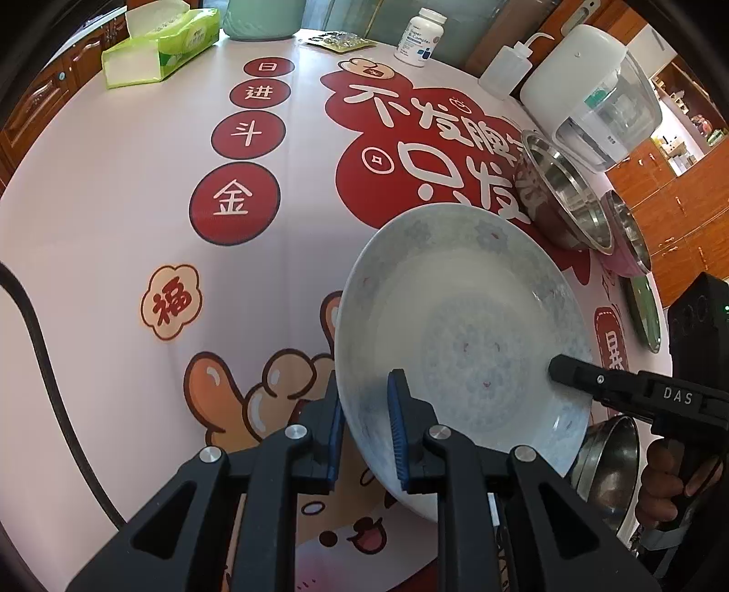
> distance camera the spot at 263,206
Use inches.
The distance from the camera to the spot at 263,206 is 5.8 in.
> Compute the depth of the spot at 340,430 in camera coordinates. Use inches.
The spot at 340,430 sits 3.3 in from the camera.
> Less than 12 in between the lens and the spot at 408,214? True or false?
True
